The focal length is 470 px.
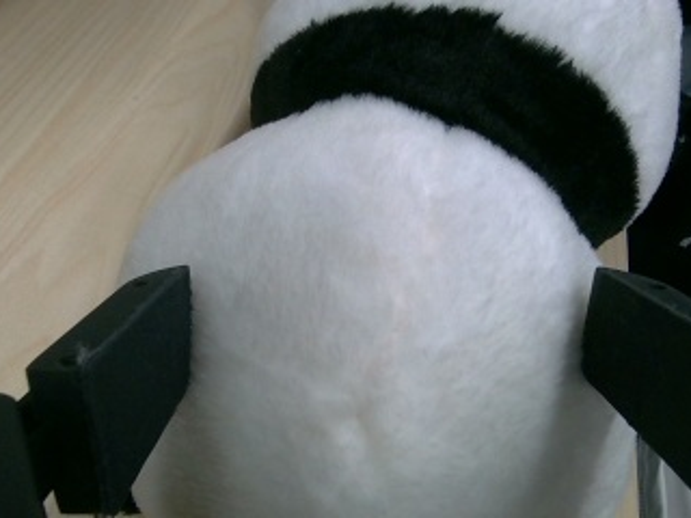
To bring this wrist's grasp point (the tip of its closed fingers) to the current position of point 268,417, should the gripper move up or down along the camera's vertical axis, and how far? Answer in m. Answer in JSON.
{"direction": "down", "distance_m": 0.018}

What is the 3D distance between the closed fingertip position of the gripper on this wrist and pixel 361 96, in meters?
0.048

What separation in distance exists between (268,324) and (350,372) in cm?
1.7

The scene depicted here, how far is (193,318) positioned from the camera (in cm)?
8.6

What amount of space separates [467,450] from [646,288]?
4.0cm

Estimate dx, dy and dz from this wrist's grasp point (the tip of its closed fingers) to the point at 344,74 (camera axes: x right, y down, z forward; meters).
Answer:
(-0.010, -0.056, 0.009)

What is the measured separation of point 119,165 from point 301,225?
0.545 ft

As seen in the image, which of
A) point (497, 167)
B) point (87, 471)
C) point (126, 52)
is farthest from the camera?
point (126, 52)

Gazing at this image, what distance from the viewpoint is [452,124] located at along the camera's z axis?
0.348 feet

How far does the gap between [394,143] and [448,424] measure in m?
0.056

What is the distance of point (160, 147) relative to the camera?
0.732ft

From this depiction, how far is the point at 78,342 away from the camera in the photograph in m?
0.063

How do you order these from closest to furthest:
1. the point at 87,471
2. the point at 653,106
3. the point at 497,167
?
the point at 87,471 → the point at 497,167 → the point at 653,106

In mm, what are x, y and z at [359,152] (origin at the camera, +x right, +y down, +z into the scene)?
(3, -22, 98)

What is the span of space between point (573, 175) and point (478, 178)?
1.48 inches

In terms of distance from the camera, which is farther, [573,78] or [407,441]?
[573,78]

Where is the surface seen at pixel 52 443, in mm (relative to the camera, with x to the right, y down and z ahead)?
(-38, 24, 61)

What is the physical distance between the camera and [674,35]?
0.405ft

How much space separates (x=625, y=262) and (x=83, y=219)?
0.846 ft

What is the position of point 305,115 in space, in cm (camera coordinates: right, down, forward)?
(-0.8, -3.0, 9.9)

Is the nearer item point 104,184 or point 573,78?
point 573,78

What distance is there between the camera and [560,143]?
115 millimetres

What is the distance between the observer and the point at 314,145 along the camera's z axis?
3.94 inches

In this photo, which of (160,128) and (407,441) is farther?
(160,128)

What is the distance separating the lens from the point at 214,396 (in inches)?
3.21

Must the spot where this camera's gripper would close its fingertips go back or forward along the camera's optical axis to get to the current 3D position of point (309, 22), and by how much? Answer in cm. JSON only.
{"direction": "forward", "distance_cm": 2.0}

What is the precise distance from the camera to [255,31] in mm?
269
